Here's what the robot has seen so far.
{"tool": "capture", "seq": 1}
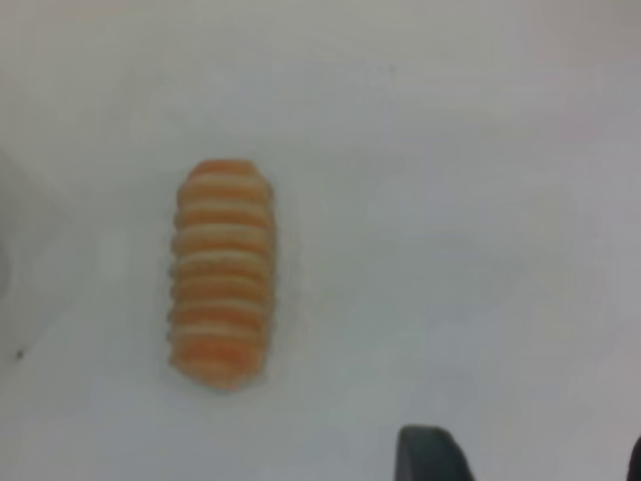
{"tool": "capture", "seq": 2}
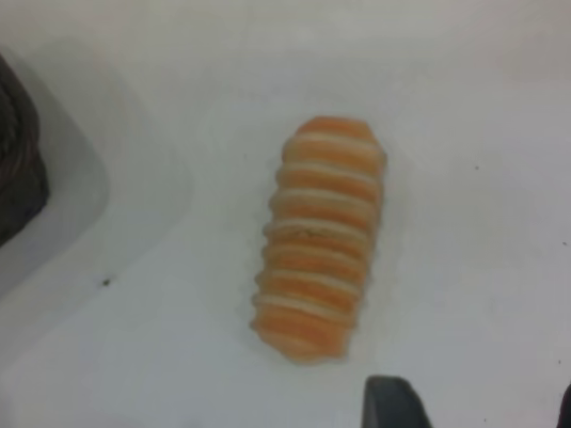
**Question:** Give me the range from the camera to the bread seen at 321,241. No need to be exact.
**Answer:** About 36 centimeters

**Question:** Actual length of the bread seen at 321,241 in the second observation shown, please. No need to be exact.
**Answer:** About 15 centimeters

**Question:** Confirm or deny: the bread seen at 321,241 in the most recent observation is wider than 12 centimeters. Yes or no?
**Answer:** No

